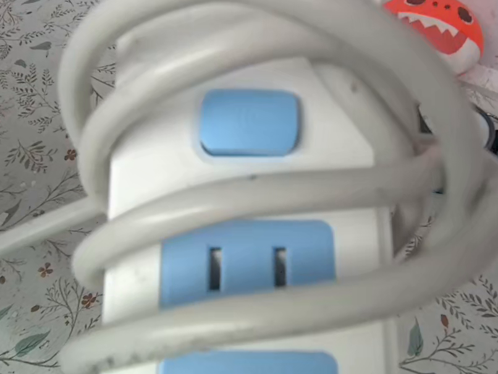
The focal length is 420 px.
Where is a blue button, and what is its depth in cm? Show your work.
Location: (247, 119)
Opposite edges: (200, 122), (299, 122)
Size in the image = 299 − 200 = 99 px
True size ≈ 1.9 cm
Distance from the camera = focal length × true size / size in the image = 420 × 1.9 / 99 = 8.1 cm
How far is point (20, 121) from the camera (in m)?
0.535
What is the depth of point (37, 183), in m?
0.480
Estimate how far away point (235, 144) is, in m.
0.080
